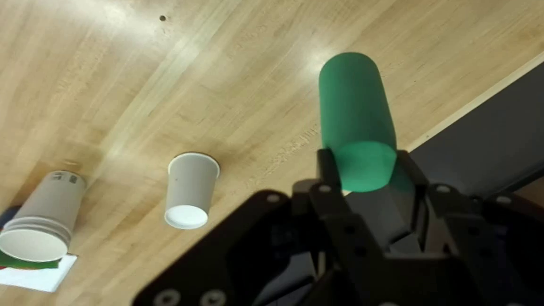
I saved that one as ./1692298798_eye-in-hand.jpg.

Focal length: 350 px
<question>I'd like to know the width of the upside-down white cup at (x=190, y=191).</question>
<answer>That'd be about 0.065 meters.</answer>
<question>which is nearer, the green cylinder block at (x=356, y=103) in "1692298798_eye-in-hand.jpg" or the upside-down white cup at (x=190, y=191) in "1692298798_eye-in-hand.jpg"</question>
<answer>The green cylinder block, by the look of it.</answer>
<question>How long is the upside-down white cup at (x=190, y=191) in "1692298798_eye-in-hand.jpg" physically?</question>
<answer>I'd guess 0.112 meters.</answer>
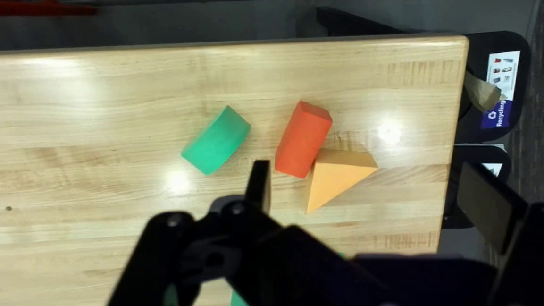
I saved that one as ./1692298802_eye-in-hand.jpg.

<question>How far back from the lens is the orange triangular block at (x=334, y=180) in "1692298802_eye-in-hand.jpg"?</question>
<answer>That's 0.391 meters.</answer>
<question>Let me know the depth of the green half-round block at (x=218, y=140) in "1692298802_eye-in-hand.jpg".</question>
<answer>Somewhere near 0.361 meters.</answer>
